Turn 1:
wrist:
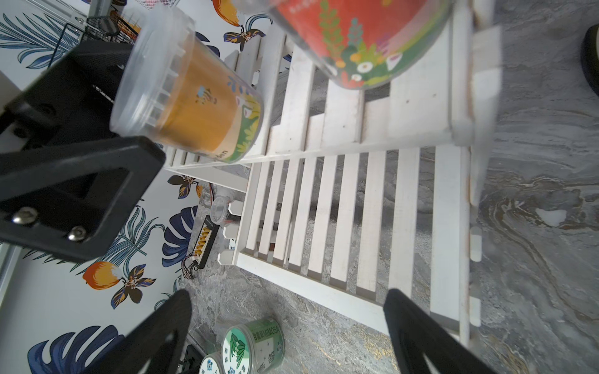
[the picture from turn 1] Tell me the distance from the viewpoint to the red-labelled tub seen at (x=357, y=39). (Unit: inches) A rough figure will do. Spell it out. Three inches
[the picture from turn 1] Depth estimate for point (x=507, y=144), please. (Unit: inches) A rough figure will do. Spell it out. Ten inches
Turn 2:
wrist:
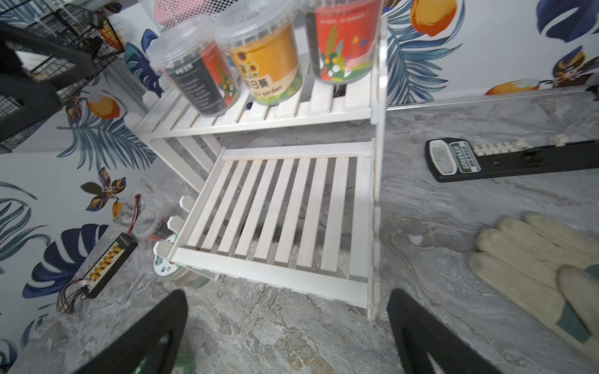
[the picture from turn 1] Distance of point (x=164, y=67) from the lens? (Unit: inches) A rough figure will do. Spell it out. Four inches
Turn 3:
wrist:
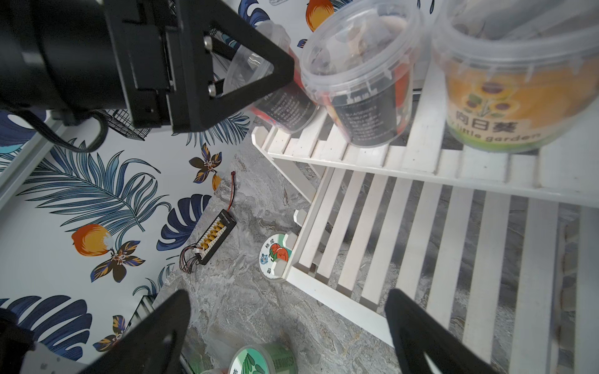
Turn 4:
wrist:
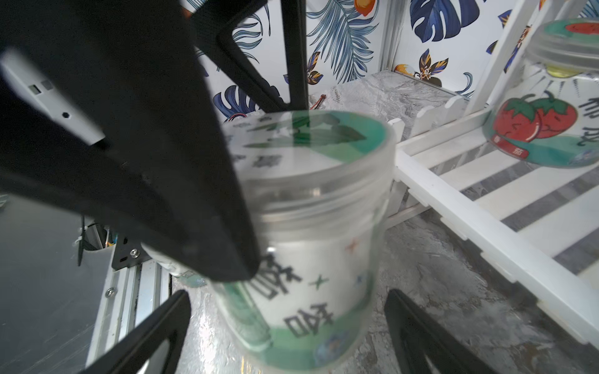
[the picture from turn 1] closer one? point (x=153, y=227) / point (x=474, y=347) Point (x=474, y=347)
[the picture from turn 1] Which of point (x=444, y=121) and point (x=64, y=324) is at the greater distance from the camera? Point (x=64, y=324)
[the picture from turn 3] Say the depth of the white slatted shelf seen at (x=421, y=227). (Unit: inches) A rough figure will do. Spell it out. Ten inches
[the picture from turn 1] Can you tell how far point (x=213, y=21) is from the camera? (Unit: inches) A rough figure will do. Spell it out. Twenty inches
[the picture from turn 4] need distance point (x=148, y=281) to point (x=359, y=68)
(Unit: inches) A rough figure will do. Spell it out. Thirty-one inches
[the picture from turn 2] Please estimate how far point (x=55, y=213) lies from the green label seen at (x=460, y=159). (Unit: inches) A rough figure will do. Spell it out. Thirty-nine inches
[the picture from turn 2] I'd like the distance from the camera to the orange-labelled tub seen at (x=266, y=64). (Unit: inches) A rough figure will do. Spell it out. Seven inches
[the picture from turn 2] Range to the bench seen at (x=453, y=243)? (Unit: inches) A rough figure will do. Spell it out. Thirteen inches
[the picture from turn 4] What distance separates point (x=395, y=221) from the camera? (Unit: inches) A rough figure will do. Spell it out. Twelve inches
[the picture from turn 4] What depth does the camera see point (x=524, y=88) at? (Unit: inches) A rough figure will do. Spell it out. Seven inches
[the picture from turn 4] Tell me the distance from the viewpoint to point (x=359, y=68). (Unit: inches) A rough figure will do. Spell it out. Twenty-eight inches
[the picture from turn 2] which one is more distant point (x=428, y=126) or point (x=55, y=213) Point (x=55, y=213)
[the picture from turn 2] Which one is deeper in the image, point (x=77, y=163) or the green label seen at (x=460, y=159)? Point (x=77, y=163)
